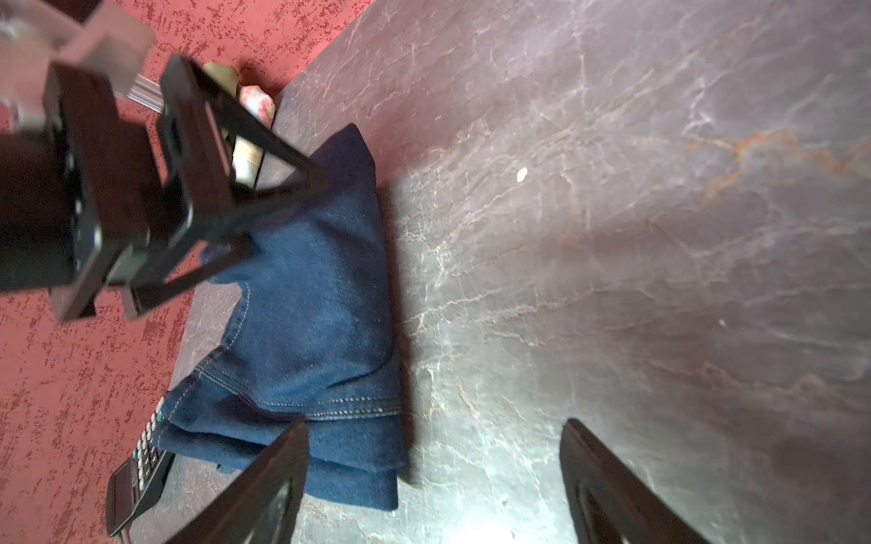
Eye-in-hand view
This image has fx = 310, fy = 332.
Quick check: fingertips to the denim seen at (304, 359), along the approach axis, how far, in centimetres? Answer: About 9.1 centimetres.
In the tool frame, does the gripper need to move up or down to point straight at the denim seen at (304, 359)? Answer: Down.
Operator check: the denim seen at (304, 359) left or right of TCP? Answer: Left.
